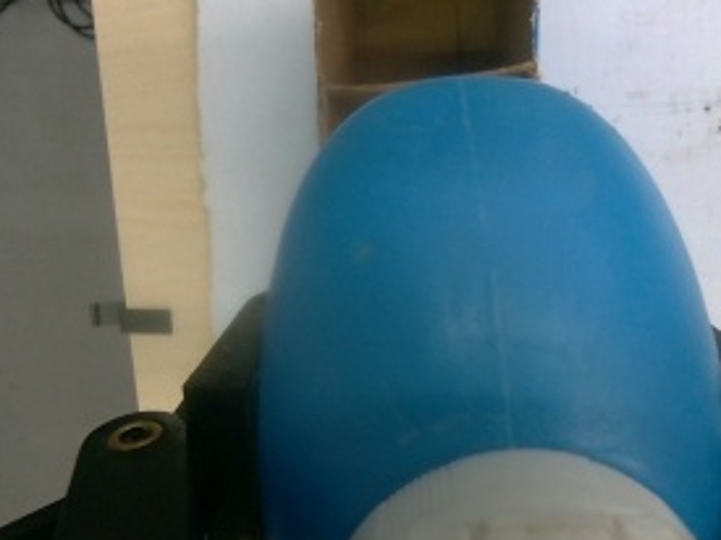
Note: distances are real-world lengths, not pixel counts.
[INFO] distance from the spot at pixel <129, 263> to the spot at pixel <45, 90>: 868 millimetres
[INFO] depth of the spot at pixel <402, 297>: 68 millimetres
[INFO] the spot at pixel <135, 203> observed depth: 474 millimetres
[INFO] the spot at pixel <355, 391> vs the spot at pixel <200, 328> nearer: the spot at pixel <355, 391>
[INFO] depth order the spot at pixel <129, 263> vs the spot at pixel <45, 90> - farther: the spot at pixel <45, 90>
